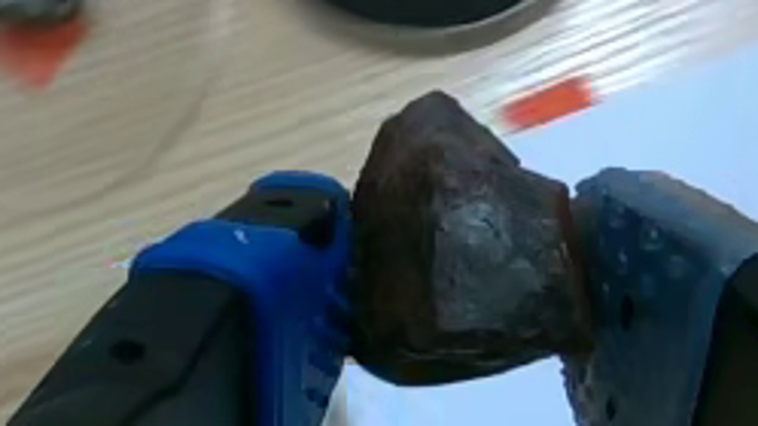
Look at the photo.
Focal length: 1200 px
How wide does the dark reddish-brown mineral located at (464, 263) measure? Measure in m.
0.025 m
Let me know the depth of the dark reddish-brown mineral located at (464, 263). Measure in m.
0.127 m
